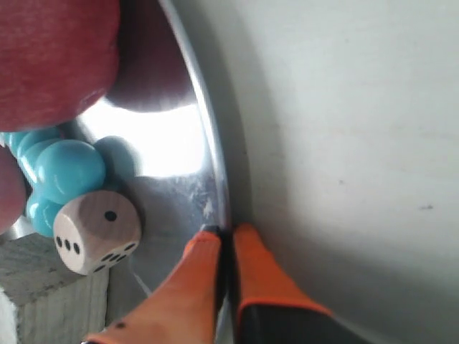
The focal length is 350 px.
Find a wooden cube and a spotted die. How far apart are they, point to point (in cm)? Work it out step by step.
Wooden cube: at (50, 304), depth ≈ 15.7 cm
Spotted die: at (97, 231), depth ≈ 14.5 cm
Gap across the image ≈ 4.3 cm
Depth gap = 15.7 - 14.5 = 1.2 cm
Distance = √(gap across the image² + depth gap²) = √(4.3² + 1.2²) = 4.5 cm
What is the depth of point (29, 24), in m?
0.111
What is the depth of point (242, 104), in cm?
11.3
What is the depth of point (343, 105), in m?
0.091
